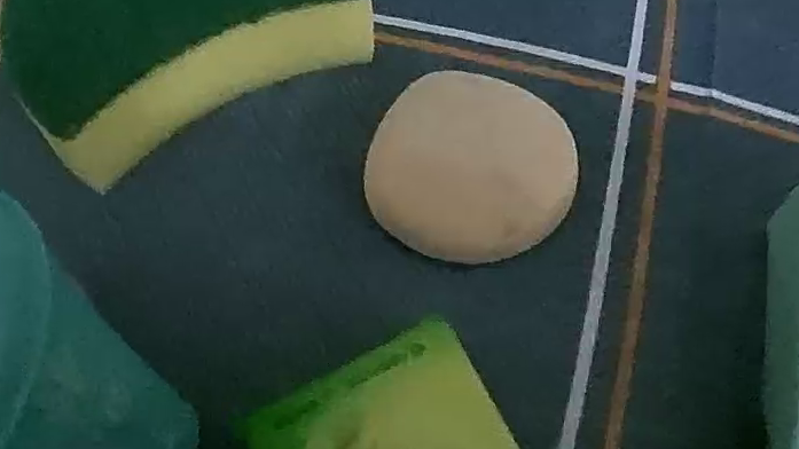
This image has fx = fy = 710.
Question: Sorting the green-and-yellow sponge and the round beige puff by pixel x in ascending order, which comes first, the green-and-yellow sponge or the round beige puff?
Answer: the green-and-yellow sponge

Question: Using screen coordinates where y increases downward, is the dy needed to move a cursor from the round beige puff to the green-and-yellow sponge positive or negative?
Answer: negative

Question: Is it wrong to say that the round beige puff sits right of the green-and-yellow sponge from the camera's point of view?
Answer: no

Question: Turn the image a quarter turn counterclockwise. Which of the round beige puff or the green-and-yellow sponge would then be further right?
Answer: the round beige puff

